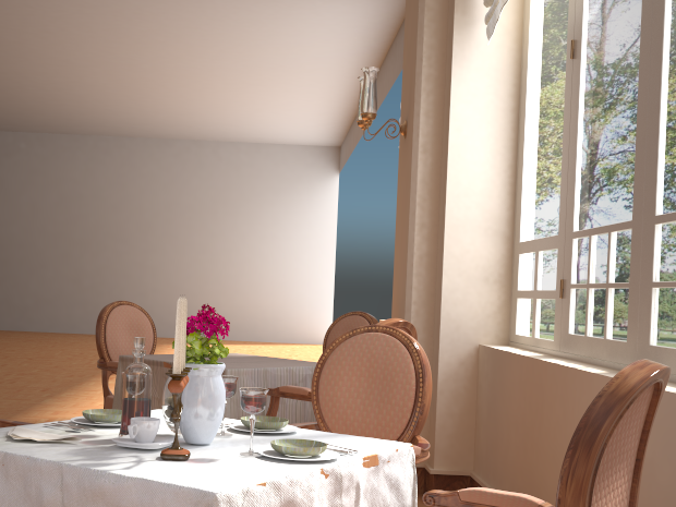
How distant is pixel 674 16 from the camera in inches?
124

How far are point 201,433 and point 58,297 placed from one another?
17877 mm

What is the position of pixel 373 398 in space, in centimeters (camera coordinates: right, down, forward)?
(10, 43, 287)

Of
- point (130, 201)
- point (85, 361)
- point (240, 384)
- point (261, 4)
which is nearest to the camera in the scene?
point (240, 384)

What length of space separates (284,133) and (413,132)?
13.3 meters

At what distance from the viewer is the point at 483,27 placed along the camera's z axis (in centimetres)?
498

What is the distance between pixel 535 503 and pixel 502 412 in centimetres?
245

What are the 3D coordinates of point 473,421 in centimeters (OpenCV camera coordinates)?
(68, 85, 490)

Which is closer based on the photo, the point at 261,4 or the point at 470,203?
the point at 470,203

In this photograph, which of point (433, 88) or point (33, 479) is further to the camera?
point (433, 88)

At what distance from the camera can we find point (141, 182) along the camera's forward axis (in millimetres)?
19296

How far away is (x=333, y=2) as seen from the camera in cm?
1001

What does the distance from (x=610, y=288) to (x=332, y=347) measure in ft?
3.78

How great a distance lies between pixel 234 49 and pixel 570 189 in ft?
28.2

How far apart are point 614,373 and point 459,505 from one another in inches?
53.3

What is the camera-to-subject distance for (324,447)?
1956 millimetres

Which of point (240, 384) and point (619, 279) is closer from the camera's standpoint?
point (619, 279)

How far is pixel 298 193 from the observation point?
64.1 ft

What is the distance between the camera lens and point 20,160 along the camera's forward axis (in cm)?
1914

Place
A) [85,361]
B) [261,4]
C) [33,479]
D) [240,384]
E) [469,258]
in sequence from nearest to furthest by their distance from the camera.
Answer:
[33,479] < [240,384] < [469,258] < [261,4] < [85,361]

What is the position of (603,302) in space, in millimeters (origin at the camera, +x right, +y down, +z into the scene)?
(972, 182, 3623)

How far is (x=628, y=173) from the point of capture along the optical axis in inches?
136

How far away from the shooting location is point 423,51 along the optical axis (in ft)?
16.9
